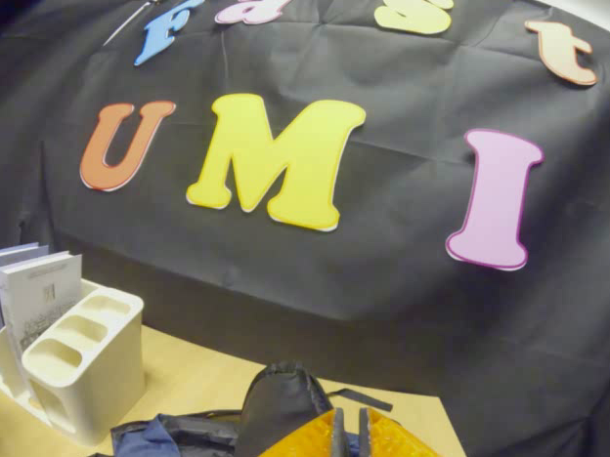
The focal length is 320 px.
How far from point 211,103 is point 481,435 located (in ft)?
3.64

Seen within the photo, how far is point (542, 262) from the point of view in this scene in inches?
19.85

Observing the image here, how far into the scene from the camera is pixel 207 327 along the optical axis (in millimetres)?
671

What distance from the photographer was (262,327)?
639mm

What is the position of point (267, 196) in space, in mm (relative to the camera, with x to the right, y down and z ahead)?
(-78, -78, 669)

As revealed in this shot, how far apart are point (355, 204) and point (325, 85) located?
0.33 metres

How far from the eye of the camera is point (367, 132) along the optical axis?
24.82 inches

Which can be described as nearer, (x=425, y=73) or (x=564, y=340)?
(x=564, y=340)

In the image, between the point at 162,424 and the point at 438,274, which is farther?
the point at 438,274

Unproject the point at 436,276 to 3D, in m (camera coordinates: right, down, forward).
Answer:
(0.244, 0.095, 0.556)

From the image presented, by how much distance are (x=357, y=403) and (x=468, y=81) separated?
838 millimetres

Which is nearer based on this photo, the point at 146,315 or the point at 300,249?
the point at 300,249

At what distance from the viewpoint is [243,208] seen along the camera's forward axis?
0.68 metres

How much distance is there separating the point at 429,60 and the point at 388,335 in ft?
2.36

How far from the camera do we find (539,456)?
16.47 inches

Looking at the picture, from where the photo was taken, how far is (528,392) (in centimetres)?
47.7

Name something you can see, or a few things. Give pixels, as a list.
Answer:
- books (42, 291)
- schoolbag (282, 403)

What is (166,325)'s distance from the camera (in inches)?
27.47
